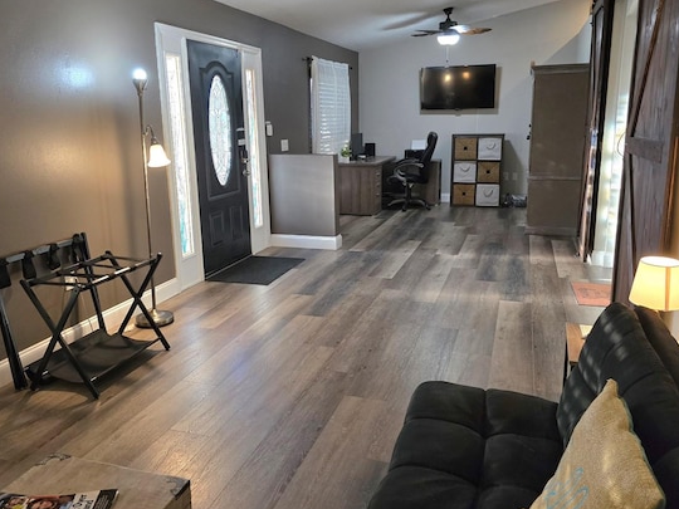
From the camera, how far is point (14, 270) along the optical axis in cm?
294

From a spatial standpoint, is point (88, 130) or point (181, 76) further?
point (181, 76)

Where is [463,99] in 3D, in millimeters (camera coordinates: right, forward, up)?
(1889, 8167, 2361)

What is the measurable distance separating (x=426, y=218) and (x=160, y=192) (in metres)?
4.17

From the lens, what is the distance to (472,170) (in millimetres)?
8128

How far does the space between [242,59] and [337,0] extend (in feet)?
3.72

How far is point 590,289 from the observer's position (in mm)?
4274

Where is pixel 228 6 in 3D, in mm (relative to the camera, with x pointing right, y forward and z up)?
(-1009, 4843, 2248)

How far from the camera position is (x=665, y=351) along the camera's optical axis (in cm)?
149

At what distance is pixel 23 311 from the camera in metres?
3.05

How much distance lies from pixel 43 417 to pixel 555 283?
376cm

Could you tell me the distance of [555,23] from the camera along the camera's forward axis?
7560 millimetres

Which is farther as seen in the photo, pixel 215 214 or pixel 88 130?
pixel 215 214

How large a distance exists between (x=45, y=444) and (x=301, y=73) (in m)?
5.20

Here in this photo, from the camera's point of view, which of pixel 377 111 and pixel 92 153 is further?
pixel 377 111

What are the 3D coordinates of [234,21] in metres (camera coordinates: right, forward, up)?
(-0.98, 4.96, 2.16)

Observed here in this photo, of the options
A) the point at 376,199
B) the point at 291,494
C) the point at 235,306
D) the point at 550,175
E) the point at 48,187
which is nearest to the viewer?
the point at 291,494

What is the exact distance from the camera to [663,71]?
2.40m

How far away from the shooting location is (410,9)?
6238 millimetres

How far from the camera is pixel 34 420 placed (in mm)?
2625

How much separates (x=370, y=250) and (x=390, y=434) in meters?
3.40

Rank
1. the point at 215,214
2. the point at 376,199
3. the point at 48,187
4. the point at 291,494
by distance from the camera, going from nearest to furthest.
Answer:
the point at 291,494 < the point at 48,187 < the point at 215,214 < the point at 376,199

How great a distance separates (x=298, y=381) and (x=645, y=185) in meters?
2.04
